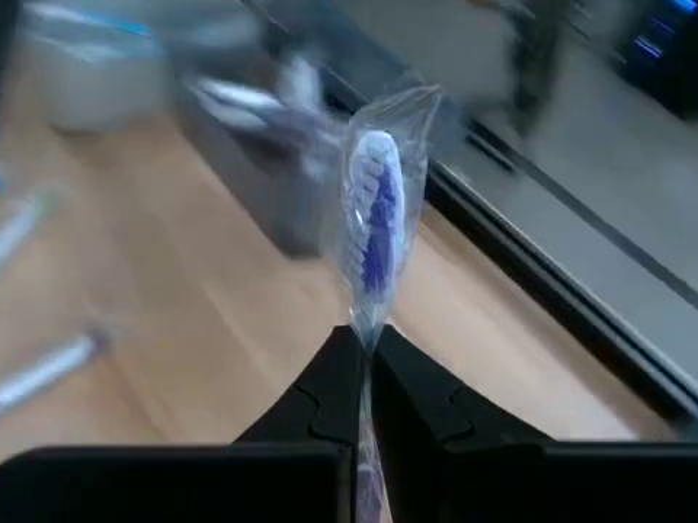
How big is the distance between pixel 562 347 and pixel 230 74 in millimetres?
335

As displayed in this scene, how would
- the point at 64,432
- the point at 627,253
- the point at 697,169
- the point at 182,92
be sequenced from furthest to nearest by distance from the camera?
the point at 697,169, the point at 627,253, the point at 182,92, the point at 64,432

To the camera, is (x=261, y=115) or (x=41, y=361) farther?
(x=261, y=115)

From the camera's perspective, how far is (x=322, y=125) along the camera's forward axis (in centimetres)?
34.4

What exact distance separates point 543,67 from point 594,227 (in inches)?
23.32

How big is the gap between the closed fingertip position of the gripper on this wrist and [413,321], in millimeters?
197

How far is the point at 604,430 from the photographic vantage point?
0.914 feet

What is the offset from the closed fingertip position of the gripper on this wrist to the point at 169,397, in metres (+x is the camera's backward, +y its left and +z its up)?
(-0.134, 0.100, -0.054)

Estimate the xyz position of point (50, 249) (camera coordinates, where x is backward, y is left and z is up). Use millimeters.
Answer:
(-283, 188, 8)

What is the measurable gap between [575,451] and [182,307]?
0.268m

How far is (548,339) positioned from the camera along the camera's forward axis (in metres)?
0.312

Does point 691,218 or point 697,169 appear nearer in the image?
point 691,218

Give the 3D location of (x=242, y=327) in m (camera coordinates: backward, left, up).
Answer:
(-0.277, 0.064, -0.039)

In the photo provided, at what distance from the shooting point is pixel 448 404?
0.225ft

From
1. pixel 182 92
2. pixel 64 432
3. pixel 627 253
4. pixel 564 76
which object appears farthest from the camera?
pixel 564 76

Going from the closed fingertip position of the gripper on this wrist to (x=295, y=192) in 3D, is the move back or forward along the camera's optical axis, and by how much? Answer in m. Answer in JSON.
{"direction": "forward", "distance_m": 0.164}

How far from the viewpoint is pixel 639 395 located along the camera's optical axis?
297 millimetres

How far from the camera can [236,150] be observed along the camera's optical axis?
29.7cm

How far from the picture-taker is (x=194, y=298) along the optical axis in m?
0.282

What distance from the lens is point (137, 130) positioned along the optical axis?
0.364 metres

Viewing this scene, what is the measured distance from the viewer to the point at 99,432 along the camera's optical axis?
226 millimetres

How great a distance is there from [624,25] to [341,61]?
2885mm

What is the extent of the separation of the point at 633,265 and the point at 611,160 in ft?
1.919

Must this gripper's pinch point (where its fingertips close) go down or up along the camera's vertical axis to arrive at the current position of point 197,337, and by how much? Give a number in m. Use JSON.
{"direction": "down", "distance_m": 0.026}

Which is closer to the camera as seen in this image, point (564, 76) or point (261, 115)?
point (261, 115)

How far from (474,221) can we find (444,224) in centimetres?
2.3

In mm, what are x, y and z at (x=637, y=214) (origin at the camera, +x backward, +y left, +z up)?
(-1835, -1092, 180)
